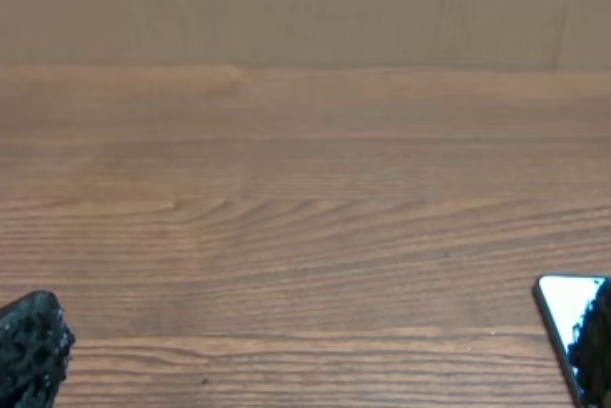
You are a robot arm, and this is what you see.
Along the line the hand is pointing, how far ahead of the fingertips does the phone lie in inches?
Close to 6.9 inches.
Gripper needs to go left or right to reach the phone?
Hmm, right.
